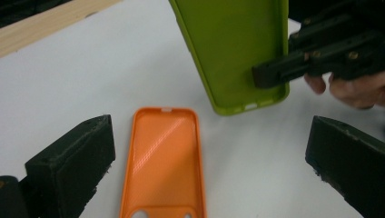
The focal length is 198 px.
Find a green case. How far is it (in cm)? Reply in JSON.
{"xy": [236, 50], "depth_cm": 16.2}
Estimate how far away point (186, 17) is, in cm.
14.3
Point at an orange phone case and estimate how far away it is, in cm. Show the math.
Pixel: (164, 163)
Edge pixels: (127, 162), (201, 162)
Span in the image = 201 − 127 = 74 px
Real span ≈ 7.6 cm
Distance = focal length × real span / span in the image = 198 × 7.6 / 74 = 20.3 cm
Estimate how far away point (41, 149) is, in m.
0.202
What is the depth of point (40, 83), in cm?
24.7
